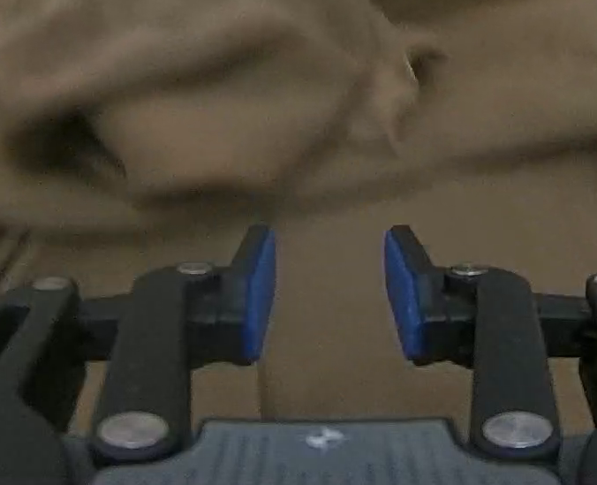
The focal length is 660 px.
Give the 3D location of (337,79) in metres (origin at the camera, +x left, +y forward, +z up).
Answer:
(-0.020, 0.326, 0.083)

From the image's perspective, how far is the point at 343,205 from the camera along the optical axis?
332 mm

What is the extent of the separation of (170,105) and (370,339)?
5.63 inches

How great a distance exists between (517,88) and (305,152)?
0.390 ft

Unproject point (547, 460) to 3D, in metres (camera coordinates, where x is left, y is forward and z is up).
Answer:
(-0.024, 0.059, -0.022)

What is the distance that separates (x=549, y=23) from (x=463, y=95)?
7.2 centimetres

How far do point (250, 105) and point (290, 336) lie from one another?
0.368 ft

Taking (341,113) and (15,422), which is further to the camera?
(341,113)

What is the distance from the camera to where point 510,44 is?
1.154 feet

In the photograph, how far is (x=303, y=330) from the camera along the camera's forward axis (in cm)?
30.3

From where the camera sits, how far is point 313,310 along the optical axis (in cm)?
30.7

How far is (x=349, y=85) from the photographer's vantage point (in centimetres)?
32.8

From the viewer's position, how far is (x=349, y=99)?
1.084 feet

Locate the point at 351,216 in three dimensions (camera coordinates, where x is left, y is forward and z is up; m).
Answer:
(-0.027, 0.328, 0.013)

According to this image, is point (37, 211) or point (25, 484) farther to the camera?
point (37, 211)

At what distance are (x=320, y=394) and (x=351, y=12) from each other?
19.9cm

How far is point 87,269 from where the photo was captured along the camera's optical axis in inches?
13.08

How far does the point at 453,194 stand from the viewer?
325 mm

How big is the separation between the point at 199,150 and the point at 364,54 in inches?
4.22

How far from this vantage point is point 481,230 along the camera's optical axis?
1.026ft
